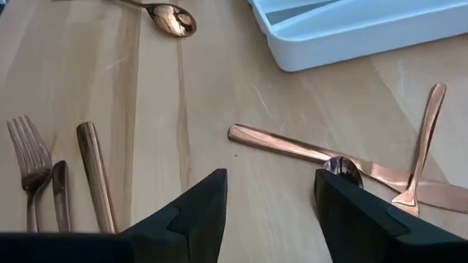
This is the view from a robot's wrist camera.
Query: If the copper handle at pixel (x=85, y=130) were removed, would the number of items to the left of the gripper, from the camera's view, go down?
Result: yes
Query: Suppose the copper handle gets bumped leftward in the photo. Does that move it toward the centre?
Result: no
